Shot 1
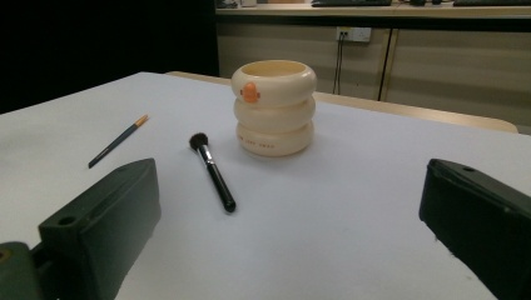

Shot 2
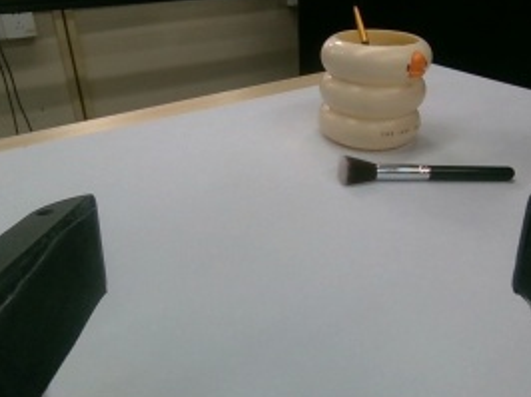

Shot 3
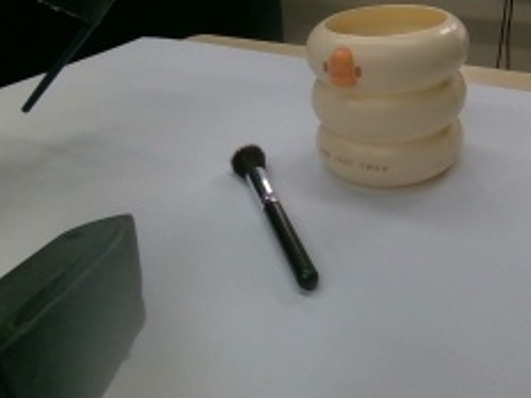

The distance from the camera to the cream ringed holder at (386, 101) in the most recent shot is 29 cm.
